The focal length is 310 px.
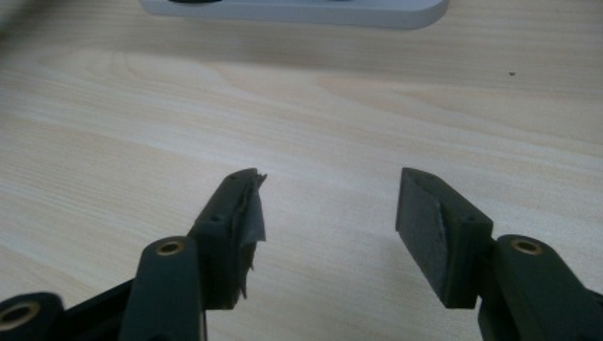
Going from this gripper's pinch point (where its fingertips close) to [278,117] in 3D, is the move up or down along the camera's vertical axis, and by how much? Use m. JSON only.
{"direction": "up", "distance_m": 0.037}

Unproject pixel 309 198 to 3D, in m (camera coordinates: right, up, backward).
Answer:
(0.004, -0.014, -0.151)

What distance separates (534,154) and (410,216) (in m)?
0.084

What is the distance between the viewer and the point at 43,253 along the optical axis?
169 mm

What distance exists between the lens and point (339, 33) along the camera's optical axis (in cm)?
19.2

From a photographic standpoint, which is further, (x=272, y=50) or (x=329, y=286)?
(x=272, y=50)

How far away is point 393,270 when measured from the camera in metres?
0.129

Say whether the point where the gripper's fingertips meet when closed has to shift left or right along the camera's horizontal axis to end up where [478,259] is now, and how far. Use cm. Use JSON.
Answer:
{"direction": "right", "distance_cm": 3.3}

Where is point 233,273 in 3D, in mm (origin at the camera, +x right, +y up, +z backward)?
(-15, -24, -71)

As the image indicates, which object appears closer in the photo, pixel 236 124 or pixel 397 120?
pixel 397 120

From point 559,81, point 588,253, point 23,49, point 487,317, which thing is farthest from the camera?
point 23,49

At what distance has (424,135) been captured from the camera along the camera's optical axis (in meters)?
0.152

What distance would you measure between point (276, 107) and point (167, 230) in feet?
0.293

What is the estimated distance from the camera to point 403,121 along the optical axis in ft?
0.517

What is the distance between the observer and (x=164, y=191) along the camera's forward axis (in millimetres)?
170

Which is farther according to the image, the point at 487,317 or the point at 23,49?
the point at 23,49

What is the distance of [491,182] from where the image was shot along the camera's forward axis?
13.6 centimetres

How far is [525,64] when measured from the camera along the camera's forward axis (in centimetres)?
15.6

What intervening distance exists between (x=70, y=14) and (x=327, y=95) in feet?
0.854

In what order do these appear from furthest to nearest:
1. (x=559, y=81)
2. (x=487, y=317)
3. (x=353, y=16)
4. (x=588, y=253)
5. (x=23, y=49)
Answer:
1. (x=23, y=49)
2. (x=353, y=16)
3. (x=559, y=81)
4. (x=588, y=253)
5. (x=487, y=317)

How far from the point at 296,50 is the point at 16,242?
0.200m

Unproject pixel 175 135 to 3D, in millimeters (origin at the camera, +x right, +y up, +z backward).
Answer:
(-75, 21, -186)

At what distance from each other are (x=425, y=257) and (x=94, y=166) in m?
0.193

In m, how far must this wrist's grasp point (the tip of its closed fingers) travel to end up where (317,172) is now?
0.043

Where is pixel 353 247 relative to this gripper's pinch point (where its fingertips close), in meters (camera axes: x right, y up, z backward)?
(0.014, -0.028, -0.024)

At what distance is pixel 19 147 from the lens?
211 mm

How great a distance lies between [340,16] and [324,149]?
0.092 metres
